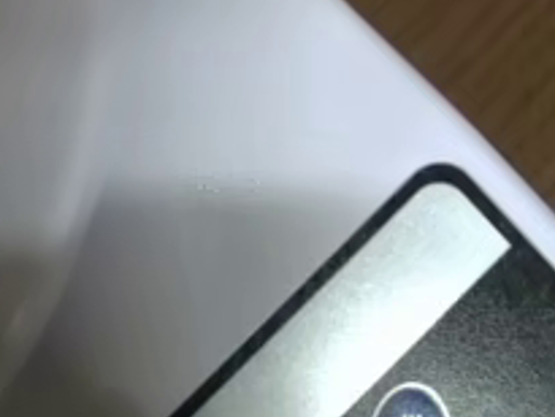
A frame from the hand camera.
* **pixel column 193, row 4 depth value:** 113 mm
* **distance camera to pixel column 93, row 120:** 110 mm
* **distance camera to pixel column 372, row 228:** 113 mm
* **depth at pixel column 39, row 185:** 108 mm
